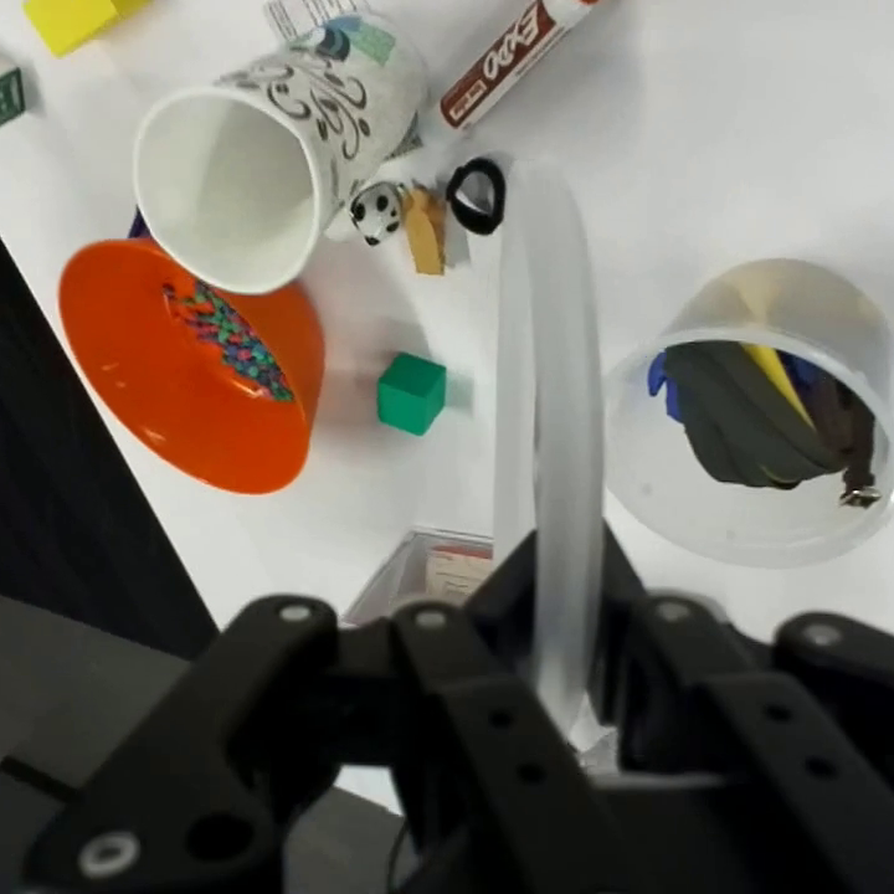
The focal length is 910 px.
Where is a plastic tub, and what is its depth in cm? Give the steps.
Pixel: (782, 306)
Opposite edges: (732, 270), (766, 566)
Size in pixels = sqrt((766 - 732)^2 + (566 - 270)^2) = 298 px
Physical size ≈ 12.3 cm
Depth = focal length * physical size / size in pixels = 910 * 12.3 / 298 = 37.6 cm
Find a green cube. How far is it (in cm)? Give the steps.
Pixel: (414, 376)
Opposite edges: (399, 427), (423, 359)
Size in pixels = sqrt((423 - 399)^2 + (427 - 359)^2) = 72 px
Physical size ≈ 4.0 cm
Depth = focal length * physical size / size in pixels = 910 * 4.0 / 72 = 50.6 cm
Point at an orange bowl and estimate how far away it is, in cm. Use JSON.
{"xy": [198, 355], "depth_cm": 60.1}
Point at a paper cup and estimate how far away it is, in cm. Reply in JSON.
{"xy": [265, 144], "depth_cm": 41.4}
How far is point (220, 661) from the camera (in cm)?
11.4
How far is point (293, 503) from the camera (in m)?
0.677
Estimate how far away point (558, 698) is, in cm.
10.1
